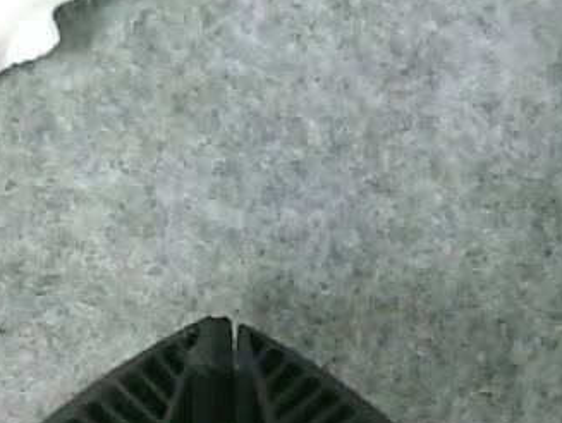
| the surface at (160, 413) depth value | 107 mm |
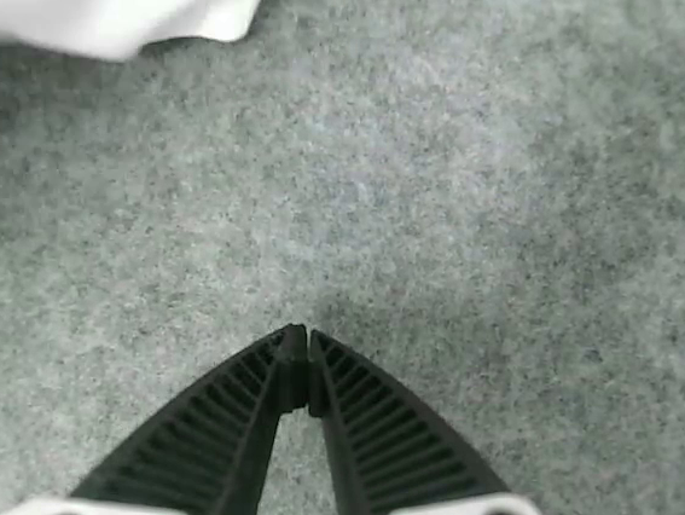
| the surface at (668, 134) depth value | 140 mm |
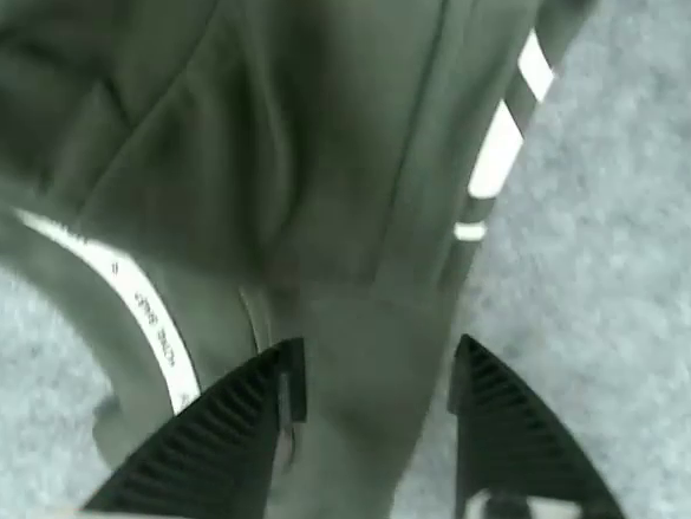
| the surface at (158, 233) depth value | 129 mm |
